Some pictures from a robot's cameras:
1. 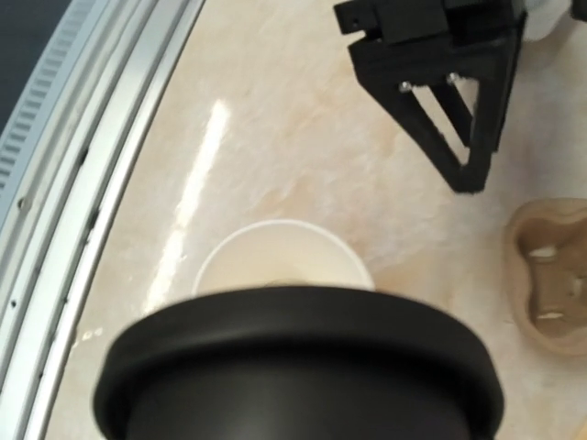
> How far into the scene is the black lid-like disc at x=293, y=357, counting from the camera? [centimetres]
7.1 cm
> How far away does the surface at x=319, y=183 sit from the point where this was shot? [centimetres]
34.5 cm
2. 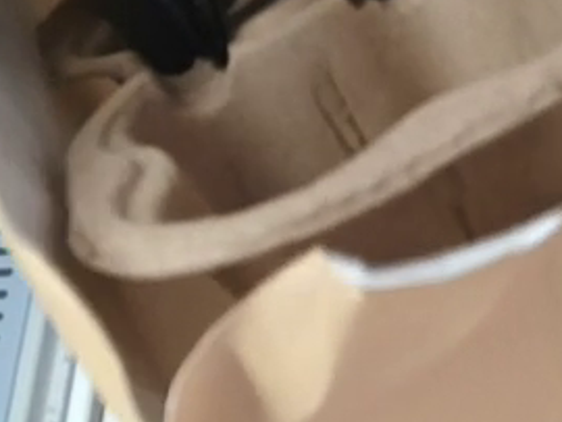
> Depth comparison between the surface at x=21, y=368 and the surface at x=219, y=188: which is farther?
The surface at x=21, y=368
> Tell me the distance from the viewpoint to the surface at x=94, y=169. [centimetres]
18.3 cm
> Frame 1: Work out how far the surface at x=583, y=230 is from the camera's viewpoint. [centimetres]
30.1 cm
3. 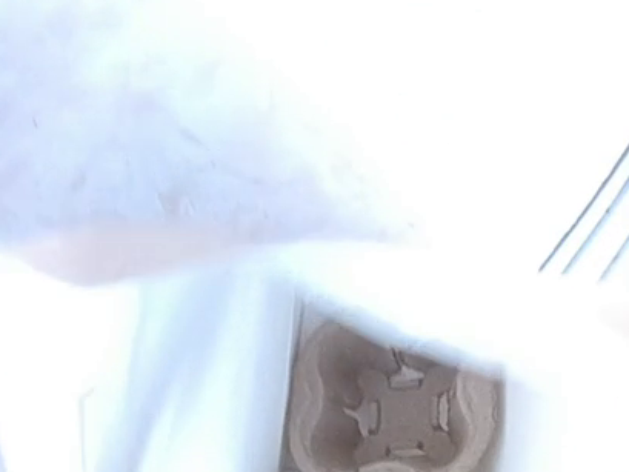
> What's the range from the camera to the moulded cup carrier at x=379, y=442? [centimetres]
32.4 cm
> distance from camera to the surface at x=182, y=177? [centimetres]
31.3 cm
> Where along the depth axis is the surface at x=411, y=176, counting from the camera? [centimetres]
33.7 cm
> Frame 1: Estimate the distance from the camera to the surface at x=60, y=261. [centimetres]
33.3 cm
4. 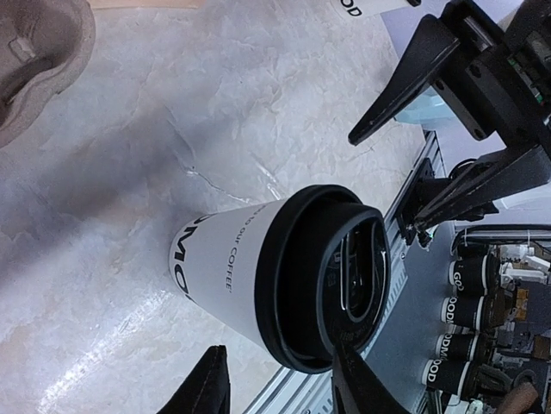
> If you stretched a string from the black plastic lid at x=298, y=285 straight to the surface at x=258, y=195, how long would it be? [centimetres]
15.7 cm
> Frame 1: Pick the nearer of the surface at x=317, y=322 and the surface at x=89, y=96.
The surface at x=317, y=322
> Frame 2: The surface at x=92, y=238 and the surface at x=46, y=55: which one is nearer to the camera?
The surface at x=92, y=238
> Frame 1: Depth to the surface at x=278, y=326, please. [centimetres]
6.6 cm
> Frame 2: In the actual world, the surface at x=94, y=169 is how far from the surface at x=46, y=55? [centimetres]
8.1 cm
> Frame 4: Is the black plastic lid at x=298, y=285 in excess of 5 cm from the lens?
Yes
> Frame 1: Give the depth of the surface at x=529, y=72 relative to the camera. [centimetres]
36.9 cm
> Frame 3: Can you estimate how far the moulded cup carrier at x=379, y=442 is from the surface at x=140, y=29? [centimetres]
29.7 cm
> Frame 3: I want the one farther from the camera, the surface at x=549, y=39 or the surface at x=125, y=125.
The surface at x=549, y=39
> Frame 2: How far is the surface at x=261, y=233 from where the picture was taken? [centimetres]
14.2 cm
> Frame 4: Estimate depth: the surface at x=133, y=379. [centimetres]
17.3 cm
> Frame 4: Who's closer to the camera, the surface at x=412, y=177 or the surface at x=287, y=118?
The surface at x=287, y=118
